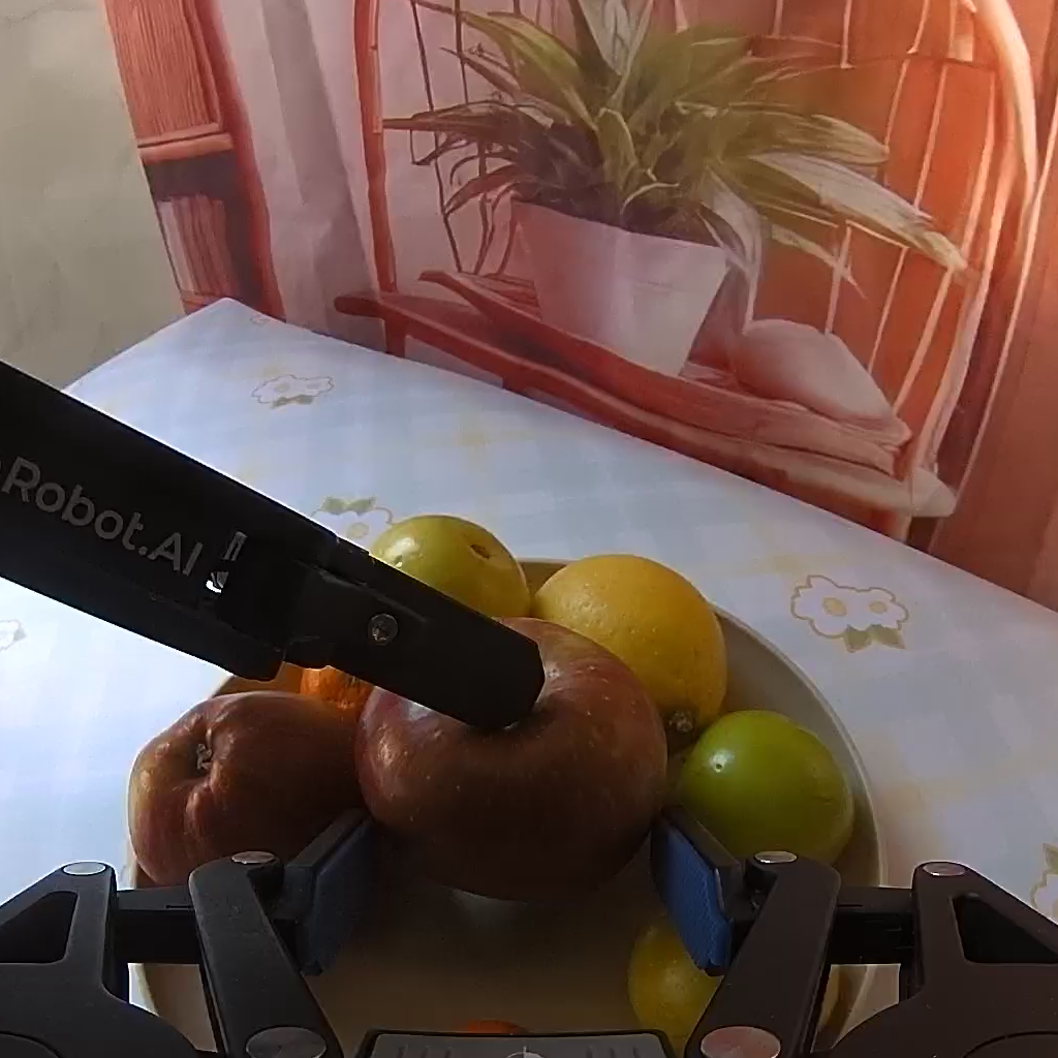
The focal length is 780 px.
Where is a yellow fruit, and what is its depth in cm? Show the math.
Location: (640, 610)
Edges: (571, 563), (724, 695)
Apparent size = √((724 − 571)² + (695 − 563)²) = 202 px
Actual size ≈ 5.4 cm
Distance = focal length × actual size / apparent size = 780 × 5.4 / 202 = 20.9 cm
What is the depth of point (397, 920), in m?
0.19
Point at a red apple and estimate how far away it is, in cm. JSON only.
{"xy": [536, 810], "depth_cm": 12.2}
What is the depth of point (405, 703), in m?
0.13
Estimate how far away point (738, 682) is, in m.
0.21
